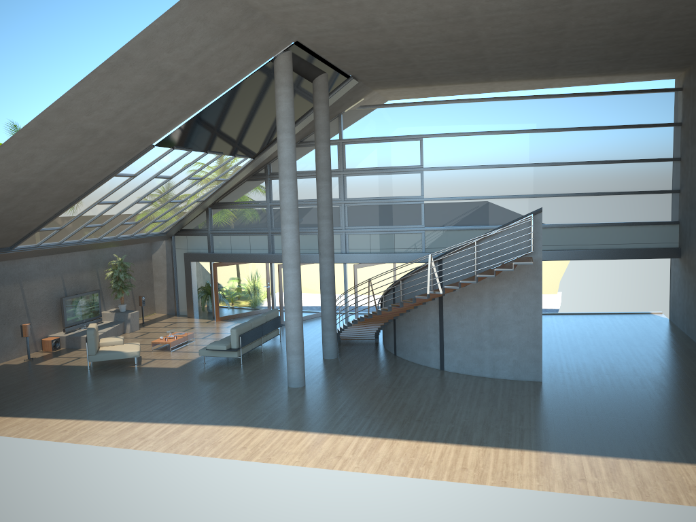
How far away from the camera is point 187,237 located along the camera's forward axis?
21.1 m

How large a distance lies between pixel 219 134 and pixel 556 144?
9504mm

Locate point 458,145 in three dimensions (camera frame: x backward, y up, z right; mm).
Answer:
(-17672, 3378, 3238)

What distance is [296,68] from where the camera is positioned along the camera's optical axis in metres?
13.1

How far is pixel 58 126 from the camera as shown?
405 inches

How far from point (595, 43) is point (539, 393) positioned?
7613 millimetres

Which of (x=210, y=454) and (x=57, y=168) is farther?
(x=57, y=168)

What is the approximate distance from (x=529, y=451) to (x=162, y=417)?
6556 mm

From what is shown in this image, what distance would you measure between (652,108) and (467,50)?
22.7ft

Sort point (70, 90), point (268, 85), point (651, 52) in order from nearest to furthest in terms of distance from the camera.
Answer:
point (70, 90), point (268, 85), point (651, 52)

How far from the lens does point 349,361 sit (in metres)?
14.7

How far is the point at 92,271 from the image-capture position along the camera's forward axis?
1893 centimetres

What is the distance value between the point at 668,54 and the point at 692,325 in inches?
270

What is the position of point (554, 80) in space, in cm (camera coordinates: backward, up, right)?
(-1721, 515, 589)

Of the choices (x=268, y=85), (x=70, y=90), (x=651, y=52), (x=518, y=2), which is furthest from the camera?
(x=651, y=52)

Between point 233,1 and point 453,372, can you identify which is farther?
point 453,372

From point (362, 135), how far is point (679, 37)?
8614mm

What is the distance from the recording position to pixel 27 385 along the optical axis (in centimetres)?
1360

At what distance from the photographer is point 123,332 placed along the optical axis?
1881 cm

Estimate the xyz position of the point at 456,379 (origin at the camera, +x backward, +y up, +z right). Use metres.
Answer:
(-12.97, -2.55, 2.33)

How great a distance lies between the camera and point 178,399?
12.3 m

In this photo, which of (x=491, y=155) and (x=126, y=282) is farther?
(x=126, y=282)

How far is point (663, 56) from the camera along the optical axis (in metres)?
14.6
